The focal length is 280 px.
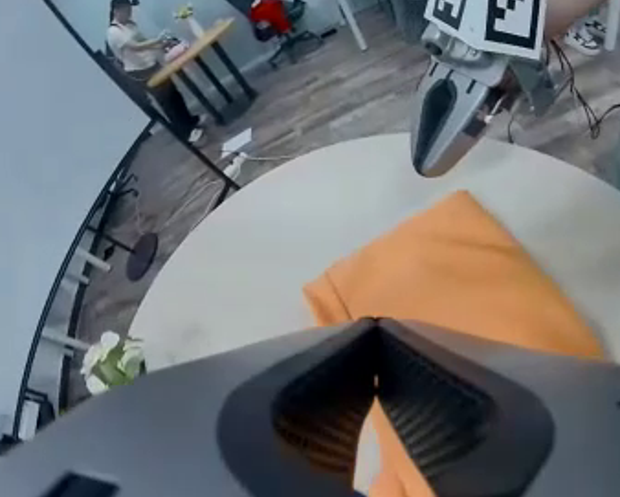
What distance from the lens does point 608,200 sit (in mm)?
206

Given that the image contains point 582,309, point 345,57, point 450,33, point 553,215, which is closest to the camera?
point 450,33

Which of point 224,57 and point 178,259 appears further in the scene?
point 224,57

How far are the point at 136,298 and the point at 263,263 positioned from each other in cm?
203.3

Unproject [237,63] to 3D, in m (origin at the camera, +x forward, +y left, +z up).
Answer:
(2.910, 0.984, 2.191)

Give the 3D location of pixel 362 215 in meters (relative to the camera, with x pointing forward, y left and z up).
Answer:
(0.401, -0.076, 0.047)

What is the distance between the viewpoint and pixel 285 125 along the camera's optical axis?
78.41 inches

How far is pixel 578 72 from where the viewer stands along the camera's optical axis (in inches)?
34.24

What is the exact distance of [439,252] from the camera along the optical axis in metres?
0.302

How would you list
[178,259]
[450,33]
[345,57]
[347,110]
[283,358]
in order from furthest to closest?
[345,57]
[347,110]
[178,259]
[450,33]
[283,358]

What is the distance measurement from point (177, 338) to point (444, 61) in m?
0.585

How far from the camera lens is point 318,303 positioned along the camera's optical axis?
0.360 m

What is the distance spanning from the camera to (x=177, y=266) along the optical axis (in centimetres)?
59.6

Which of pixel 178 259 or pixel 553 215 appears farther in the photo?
pixel 178 259

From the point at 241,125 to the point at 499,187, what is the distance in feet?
8.131

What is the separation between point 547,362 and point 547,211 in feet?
0.962

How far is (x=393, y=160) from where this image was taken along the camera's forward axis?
40.7 cm

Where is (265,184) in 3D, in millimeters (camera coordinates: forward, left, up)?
(556, 94, 127)

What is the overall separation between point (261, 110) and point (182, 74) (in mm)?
803

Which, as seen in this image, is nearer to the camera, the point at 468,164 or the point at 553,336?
the point at 553,336

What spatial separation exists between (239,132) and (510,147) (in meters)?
2.381

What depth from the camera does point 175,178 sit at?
2540 millimetres

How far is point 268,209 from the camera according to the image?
51.6 centimetres
